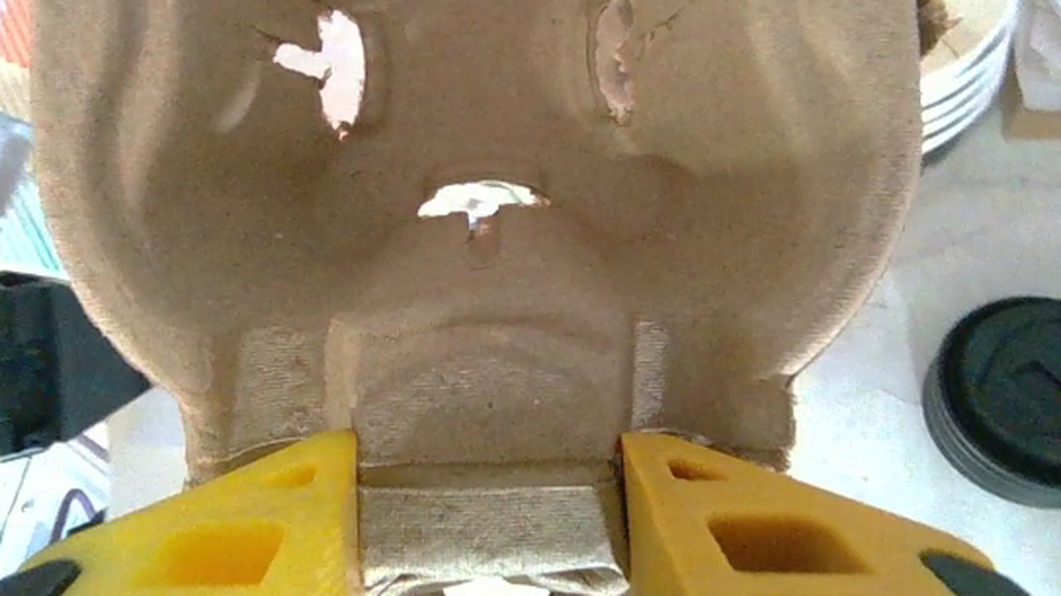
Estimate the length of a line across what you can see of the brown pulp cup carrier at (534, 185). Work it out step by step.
Real size ≈ 10.2 cm
Edges: (40, 185), (913, 185)
Size in the image = 913 - 40 = 873 px
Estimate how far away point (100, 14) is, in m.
0.091
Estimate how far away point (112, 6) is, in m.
0.091
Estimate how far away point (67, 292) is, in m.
0.283
